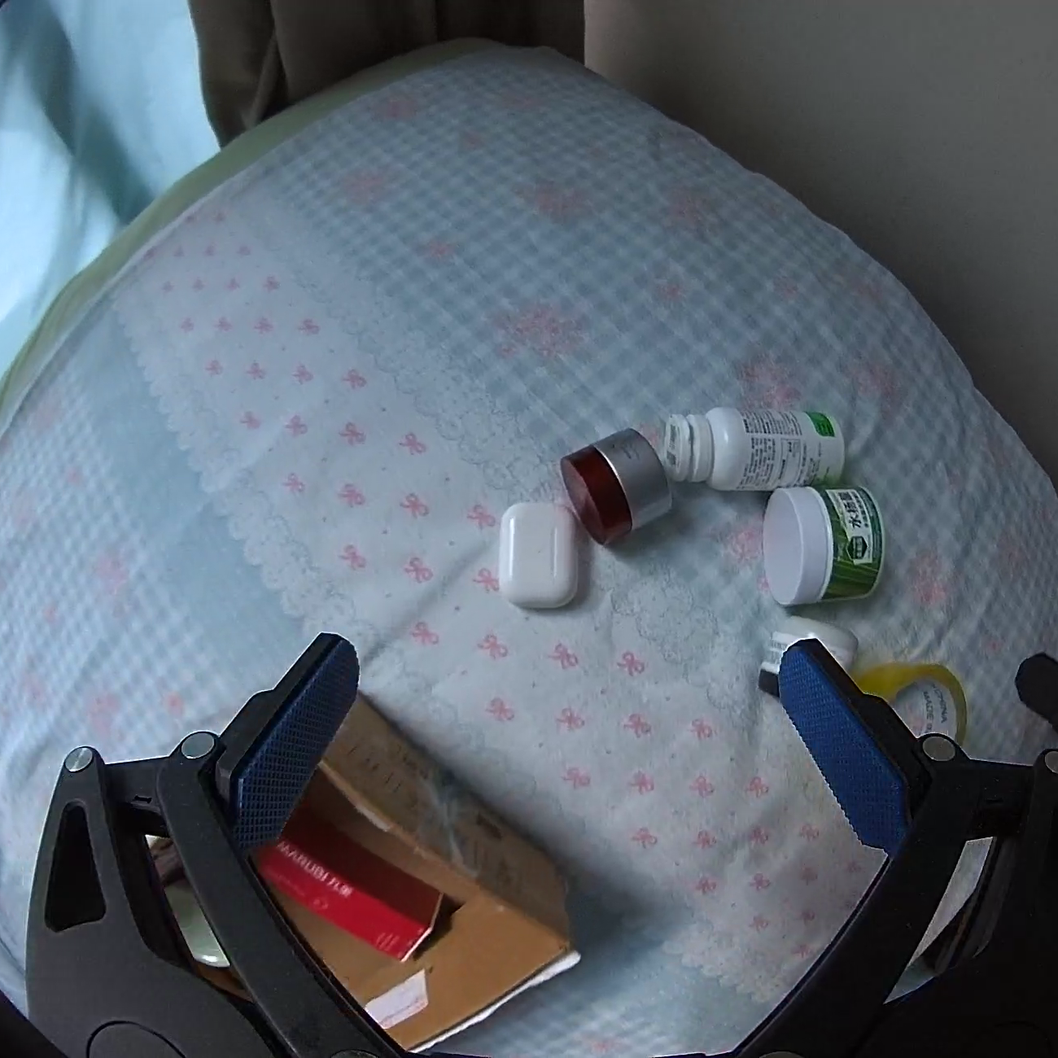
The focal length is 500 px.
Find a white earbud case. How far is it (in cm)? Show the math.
Location: (537, 554)
Endpoints: (537, 610), (541, 501)
Apparent size = sqrt((541 - 537)^2 + (610 - 501)^2) = 109 px
Real size: about 6.0 cm
Depth = focal length * real size / apparent size = 500 * 6.0 / 109 = 27.5 cm
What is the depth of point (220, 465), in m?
0.274
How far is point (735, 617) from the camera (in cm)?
28.9
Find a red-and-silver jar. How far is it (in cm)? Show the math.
Location: (616, 486)
Endpoints: (596, 442), (639, 529)
Apparent size = sqrt((639 - 596)^2 + (529 - 442)^2) = 97 px
Real size: about 5.1 cm
Depth = focal length * real size / apparent size = 500 * 5.1 / 97 = 26.3 cm
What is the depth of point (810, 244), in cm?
35.9
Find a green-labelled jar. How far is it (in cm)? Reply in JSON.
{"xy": [824, 545], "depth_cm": 24.2}
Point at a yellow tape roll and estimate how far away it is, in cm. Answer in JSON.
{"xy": [923, 701], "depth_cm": 27.6}
